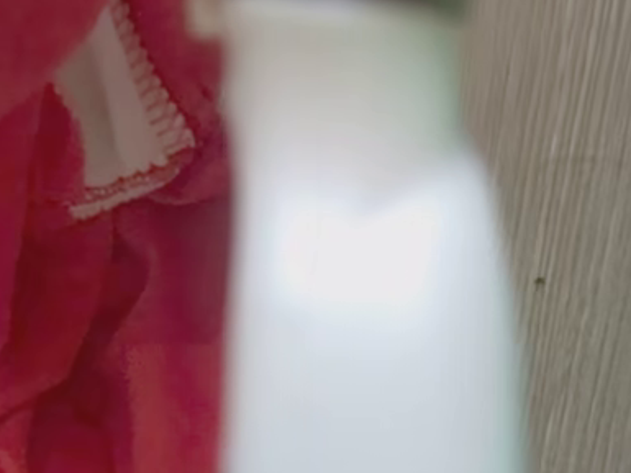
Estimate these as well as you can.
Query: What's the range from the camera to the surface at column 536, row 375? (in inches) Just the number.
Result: 7.7
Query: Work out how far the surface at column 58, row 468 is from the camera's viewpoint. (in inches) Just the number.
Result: 6.1
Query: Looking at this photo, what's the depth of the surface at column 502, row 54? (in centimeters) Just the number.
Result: 18.4
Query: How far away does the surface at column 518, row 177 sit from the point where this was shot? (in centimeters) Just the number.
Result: 18.7
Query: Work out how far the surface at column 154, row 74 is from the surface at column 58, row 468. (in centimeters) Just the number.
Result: 7.8
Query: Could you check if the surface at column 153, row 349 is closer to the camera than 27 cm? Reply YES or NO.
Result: YES
